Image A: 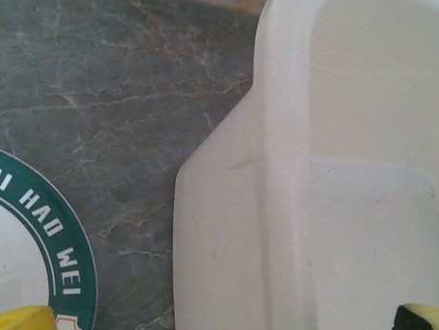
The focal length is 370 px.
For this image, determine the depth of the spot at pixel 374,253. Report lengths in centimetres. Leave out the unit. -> 32.3
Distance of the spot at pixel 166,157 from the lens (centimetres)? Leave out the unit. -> 27.4
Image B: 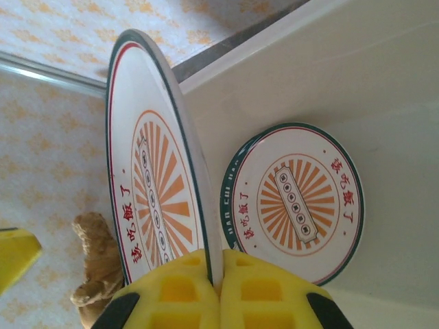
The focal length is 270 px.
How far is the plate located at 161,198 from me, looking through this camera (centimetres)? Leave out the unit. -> 15.4
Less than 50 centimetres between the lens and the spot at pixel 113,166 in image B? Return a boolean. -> true
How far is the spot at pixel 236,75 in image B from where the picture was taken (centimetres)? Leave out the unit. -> 21.4
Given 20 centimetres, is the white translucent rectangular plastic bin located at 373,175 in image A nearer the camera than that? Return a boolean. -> false
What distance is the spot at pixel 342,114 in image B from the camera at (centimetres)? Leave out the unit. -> 27.5
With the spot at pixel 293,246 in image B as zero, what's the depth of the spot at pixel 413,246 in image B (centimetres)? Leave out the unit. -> -4.6
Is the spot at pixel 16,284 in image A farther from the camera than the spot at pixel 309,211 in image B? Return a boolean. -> false
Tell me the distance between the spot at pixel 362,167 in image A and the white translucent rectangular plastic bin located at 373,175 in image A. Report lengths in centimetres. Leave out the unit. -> 1.3
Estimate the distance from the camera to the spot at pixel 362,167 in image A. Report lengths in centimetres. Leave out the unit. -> 34.1
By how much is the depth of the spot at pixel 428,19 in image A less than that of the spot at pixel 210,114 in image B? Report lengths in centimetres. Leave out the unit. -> 12.3
